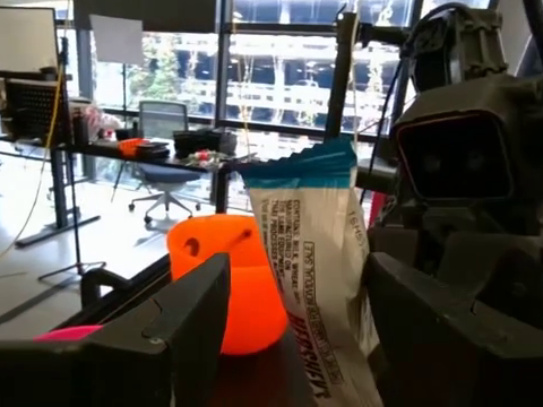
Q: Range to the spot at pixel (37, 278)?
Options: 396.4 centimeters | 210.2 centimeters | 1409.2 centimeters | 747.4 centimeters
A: 210.2 centimeters
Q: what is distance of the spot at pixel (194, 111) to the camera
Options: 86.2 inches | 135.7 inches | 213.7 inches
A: 135.7 inches
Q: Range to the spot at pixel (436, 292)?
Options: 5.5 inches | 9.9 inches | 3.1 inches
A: 3.1 inches
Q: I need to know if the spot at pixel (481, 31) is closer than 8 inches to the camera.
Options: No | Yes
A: No
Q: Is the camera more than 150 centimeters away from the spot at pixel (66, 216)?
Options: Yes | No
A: Yes
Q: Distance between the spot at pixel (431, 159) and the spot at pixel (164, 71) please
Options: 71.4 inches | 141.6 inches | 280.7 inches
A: 141.6 inches
